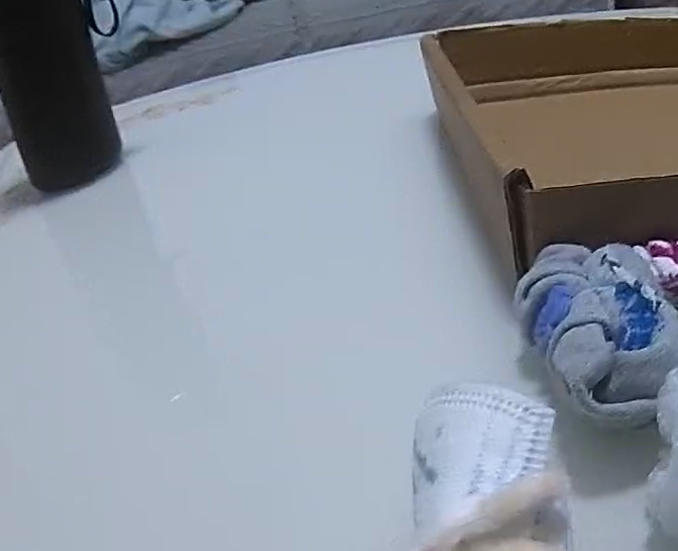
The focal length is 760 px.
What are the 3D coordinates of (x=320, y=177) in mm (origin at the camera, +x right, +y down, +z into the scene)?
(-10, -52, 405)

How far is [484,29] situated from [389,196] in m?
0.147

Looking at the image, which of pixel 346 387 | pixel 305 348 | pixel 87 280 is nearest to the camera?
pixel 346 387

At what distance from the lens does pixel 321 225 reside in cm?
35.4

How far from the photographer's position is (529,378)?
0.770 feet

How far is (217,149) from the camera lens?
1.581 feet

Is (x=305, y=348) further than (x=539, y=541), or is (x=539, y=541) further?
(x=305, y=348)

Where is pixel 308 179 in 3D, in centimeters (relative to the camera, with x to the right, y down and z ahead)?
(-1.7, -5.2, 40.7)

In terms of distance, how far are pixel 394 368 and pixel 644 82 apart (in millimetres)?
303

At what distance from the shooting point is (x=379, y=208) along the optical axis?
1.180 ft

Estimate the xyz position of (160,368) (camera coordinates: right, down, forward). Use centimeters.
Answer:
(-6.8, 3.3, 28.2)

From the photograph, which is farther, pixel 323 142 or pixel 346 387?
pixel 323 142

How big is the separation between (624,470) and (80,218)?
347 mm

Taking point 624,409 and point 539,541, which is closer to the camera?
point 539,541

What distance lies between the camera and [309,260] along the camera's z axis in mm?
328

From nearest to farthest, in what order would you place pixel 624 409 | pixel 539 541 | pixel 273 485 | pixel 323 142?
pixel 539 541, pixel 624 409, pixel 273 485, pixel 323 142

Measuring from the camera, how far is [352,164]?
41.2 cm

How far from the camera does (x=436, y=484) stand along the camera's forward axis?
0.487ft

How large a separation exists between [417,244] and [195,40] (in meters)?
1.076

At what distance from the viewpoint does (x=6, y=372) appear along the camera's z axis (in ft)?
1.009

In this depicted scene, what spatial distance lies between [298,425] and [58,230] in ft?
0.846

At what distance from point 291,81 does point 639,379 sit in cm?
45.7

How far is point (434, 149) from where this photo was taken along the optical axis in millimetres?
411
